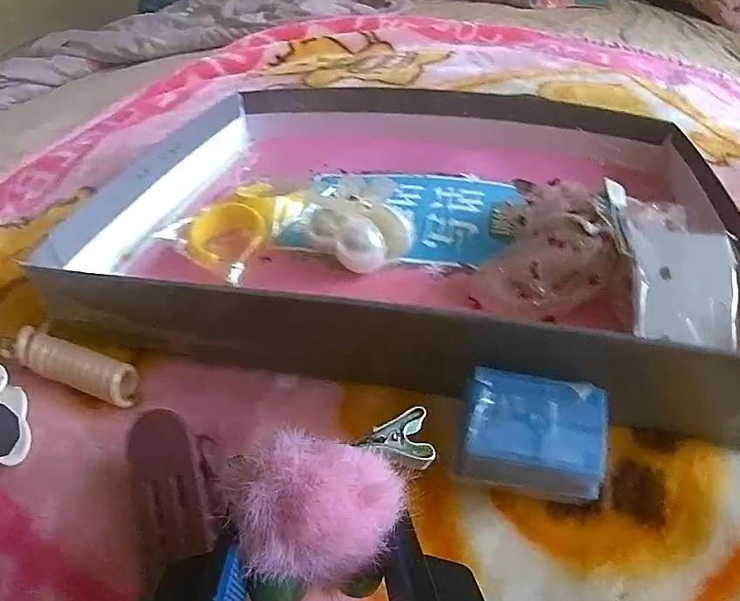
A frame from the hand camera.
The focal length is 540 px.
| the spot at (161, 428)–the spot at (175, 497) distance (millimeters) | 23 |
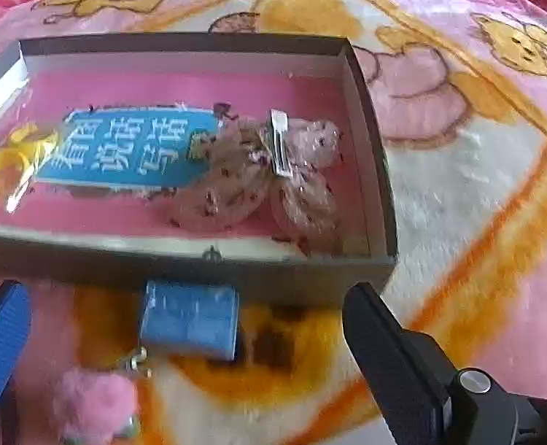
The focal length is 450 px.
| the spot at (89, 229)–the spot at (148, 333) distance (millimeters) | 90 |
